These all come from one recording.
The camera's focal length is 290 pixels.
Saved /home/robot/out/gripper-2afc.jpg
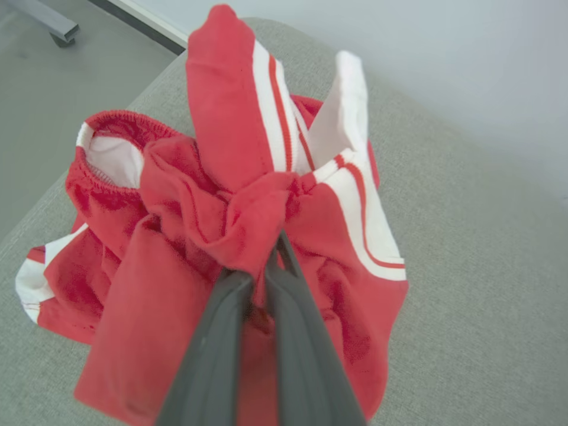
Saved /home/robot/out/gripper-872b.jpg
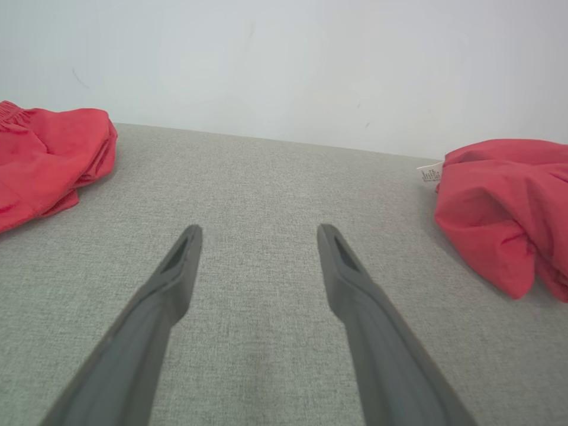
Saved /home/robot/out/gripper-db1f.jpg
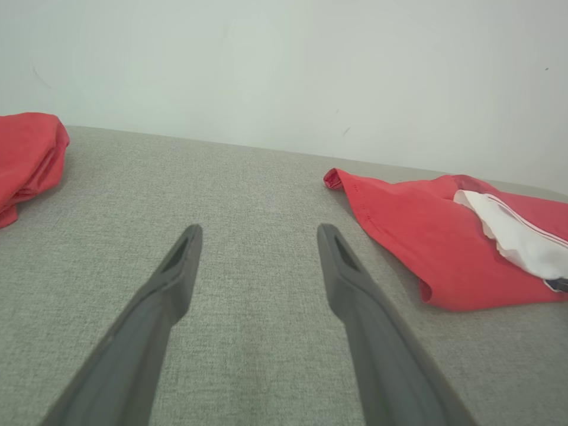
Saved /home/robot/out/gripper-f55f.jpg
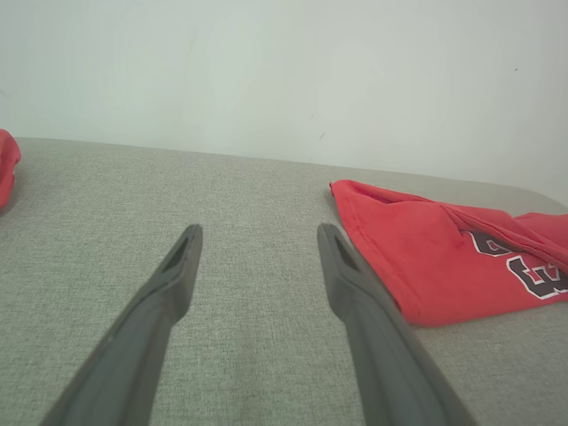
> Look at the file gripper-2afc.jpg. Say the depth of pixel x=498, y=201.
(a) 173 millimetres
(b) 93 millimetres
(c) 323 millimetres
c
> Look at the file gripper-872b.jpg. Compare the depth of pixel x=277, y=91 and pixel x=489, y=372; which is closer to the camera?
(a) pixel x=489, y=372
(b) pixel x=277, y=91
a
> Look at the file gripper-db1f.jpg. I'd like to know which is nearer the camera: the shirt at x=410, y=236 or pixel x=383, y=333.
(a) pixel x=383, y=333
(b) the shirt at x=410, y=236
a
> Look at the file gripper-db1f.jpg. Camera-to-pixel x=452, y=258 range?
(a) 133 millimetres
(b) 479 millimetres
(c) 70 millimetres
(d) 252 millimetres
d
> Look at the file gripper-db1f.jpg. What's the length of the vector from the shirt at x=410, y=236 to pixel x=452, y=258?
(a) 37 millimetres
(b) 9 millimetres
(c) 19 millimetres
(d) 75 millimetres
a
